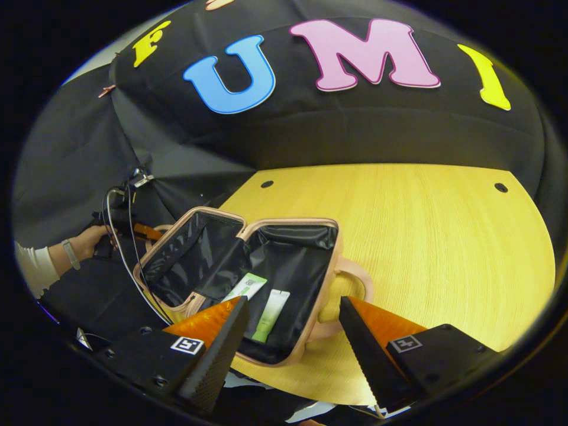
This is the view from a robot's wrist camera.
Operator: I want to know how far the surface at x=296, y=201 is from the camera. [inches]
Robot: 23.5 inches
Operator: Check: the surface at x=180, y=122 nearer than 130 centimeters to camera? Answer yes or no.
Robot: Yes
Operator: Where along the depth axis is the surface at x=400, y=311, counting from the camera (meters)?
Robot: 0.235 meters
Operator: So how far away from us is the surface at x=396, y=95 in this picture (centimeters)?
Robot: 35.5 centimeters
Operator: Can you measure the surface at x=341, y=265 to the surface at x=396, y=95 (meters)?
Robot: 0.517 meters
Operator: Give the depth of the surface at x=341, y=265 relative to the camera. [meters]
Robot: 0.296 meters
